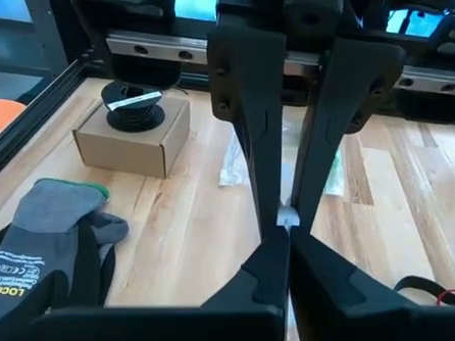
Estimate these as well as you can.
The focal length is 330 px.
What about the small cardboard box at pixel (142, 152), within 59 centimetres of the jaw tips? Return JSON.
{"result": true}

